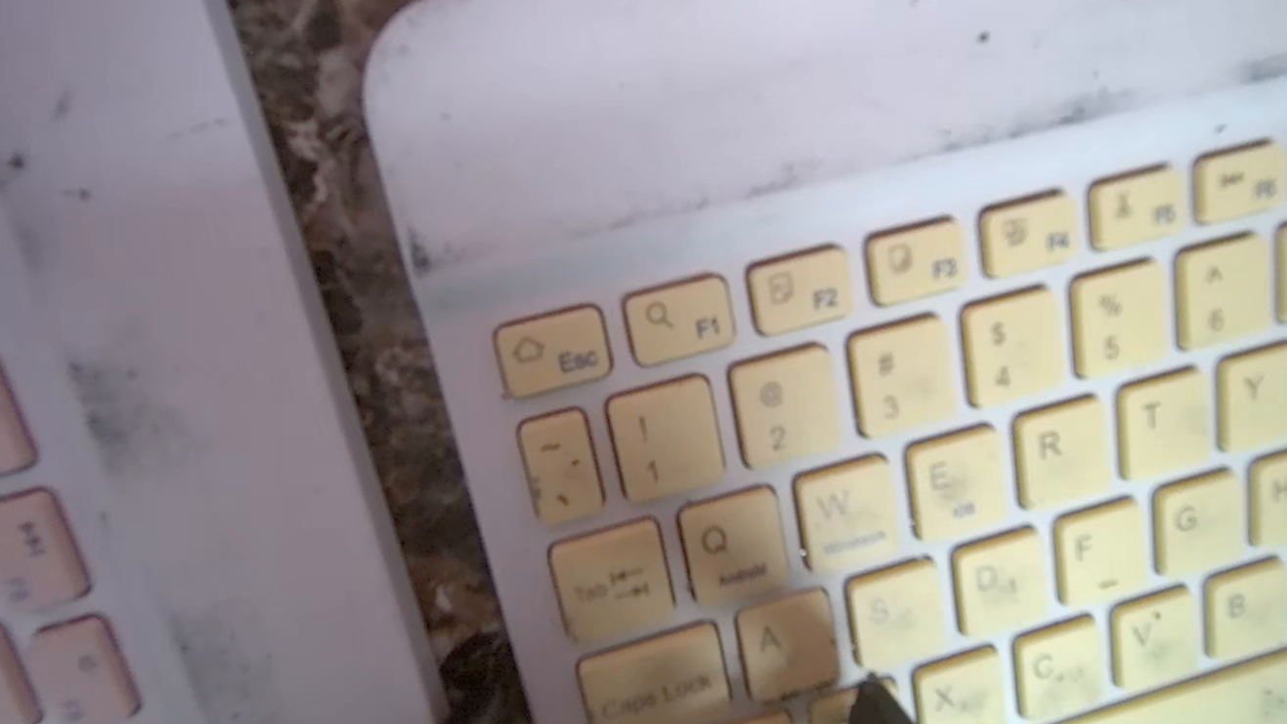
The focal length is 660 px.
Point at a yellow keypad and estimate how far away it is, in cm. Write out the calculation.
Location: (1028, 232)
Endpoints: (982, 245), (1078, 223)
Span in pixels = √((1078 - 982)² + (245 - 223)²) = 98 px
Physical span ≈ 1.5 cm
Distance = focal length × physical span / span in pixels = 660 × 1.5 / 98 = 10.1 cm
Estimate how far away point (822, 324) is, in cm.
9.3
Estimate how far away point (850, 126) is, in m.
0.088
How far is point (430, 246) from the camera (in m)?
0.084
